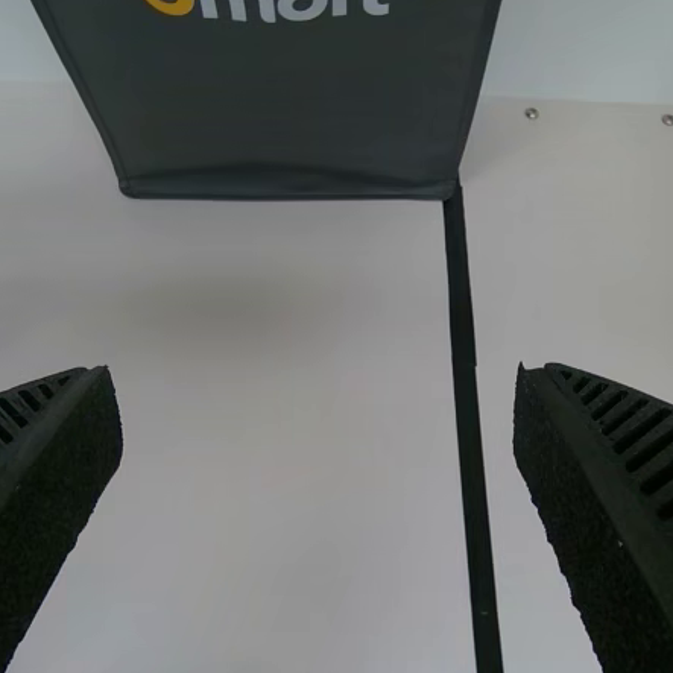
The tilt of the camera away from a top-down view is 26°.
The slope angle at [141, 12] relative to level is 86°.
